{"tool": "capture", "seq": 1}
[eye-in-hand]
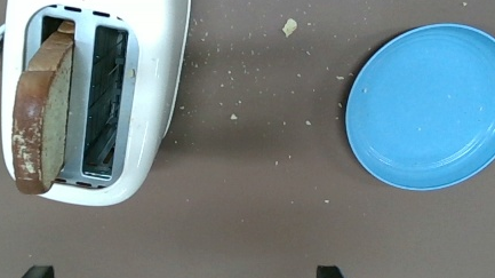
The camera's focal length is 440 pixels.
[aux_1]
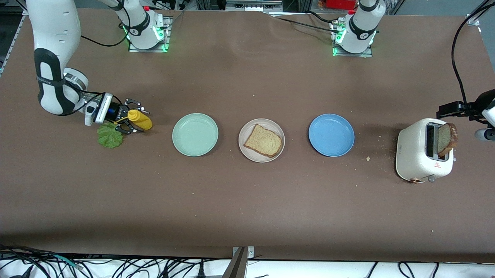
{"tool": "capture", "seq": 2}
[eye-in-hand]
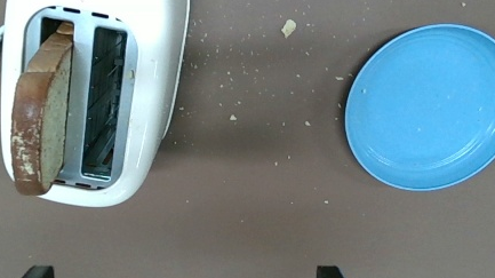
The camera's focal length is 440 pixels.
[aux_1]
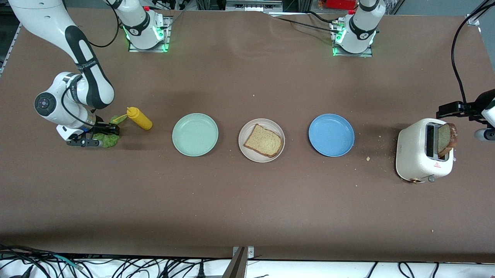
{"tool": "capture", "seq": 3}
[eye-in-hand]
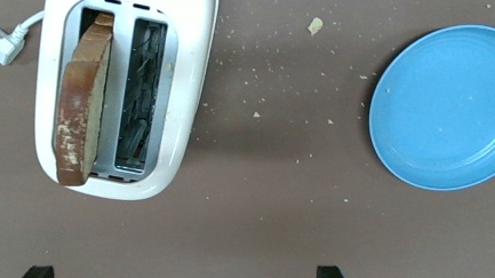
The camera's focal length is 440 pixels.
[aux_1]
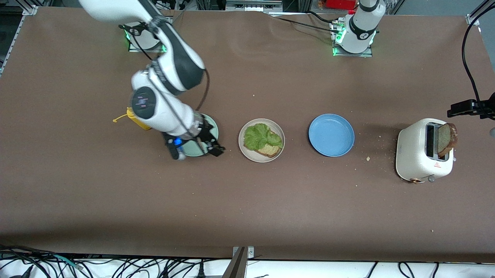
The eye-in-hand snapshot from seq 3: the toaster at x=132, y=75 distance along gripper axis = 21.0 cm
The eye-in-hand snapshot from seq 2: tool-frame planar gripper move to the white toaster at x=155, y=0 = left by 3.5 cm; up by 12.8 cm
